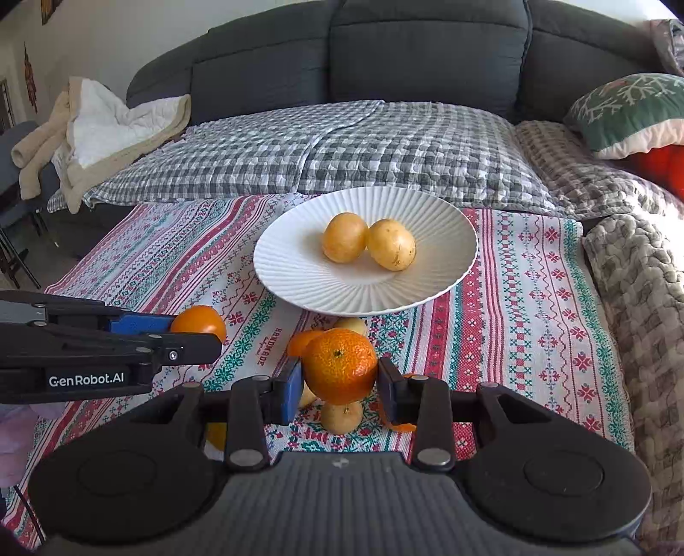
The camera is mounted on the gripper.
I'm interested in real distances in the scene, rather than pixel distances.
Between pixel (532, 301) and pixel (343, 78), the distance is 86.1cm.
Measured from the camera, the farther of pixel (542, 223) and pixel (343, 78) is pixel (343, 78).
Measured from the camera, pixel (151, 168) sits behind pixel (333, 437) by 43.5cm.
Of pixel (405, 185) and pixel (484, 273), the lower depth value goes to pixel (484, 273).
The distance from the camera to pixel (532, 301) comes out to 25.1cm.
The 3D distance between pixel (151, 168) and pixel (405, 185) comes to 60.2cm.
